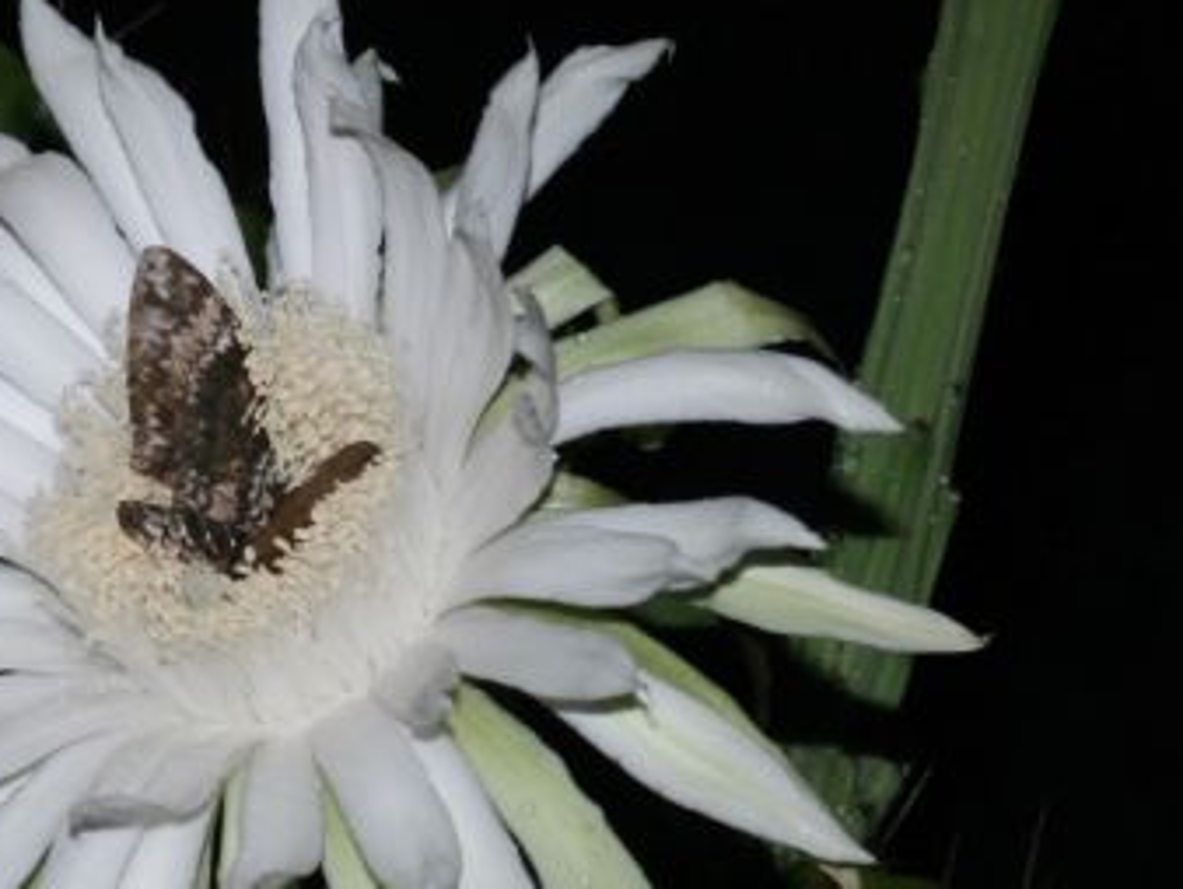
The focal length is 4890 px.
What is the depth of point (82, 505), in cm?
51.6
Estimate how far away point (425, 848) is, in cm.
45.4
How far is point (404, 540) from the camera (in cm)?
49.6
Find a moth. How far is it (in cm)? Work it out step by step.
Pixel: (211, 432)
Edge pixels: (141, 250), (260, 568)
Size in the image = sqrt((260 - 141)^2 + (568 - 250)^2) = 340 px
True size ≈ 3.4 cm
Distance = focal length * true size / size in the image = 4890 * 3.4 / 340 = 48.9 cm
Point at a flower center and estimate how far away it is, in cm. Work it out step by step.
Pixel: (180, 544)
Edge pixels: (169, 698), (330, 302)
Size in the image = sqrt((330 - 169)^2 + (698 - 302)^2) = 427 px
True size ≈ 4.4 cm
Distance = focal length * true size / size in the image = 4890 * 4.4 / 427 = 50.4 cm
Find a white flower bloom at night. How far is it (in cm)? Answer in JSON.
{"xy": [246, 589], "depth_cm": 50.0}
